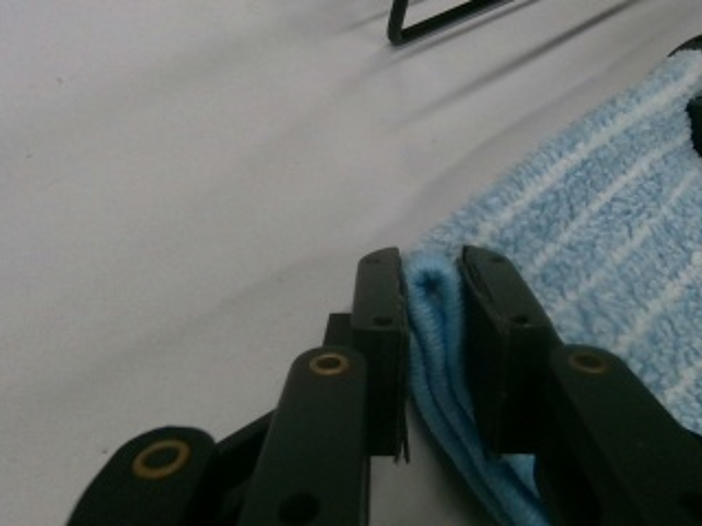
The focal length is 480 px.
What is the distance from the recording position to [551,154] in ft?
0.374

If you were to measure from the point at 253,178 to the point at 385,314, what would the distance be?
64 mm

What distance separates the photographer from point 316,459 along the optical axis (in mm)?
53

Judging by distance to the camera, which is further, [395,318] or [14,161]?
[14,161]

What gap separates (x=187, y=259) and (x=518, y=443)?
8.1 cm

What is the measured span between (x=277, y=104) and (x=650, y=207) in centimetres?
10.2

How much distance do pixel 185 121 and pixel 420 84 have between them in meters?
0.070

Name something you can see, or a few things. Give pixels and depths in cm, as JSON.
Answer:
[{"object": "cloth", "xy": [433, 296], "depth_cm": 9.0}]

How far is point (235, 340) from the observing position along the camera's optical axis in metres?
0.107

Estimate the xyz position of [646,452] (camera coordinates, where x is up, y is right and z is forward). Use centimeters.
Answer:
(-2.1, 3.2, 5.0)

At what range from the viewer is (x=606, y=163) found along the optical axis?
11.6 centimetres

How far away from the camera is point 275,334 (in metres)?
0.109

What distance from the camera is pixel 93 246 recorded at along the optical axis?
11.2cm

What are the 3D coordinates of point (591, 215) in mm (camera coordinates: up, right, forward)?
(11, 56, 108)

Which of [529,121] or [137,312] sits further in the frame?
[529,121]

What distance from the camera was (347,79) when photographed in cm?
14.4

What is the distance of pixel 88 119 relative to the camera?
0.412ft

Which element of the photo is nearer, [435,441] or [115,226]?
[435,441]
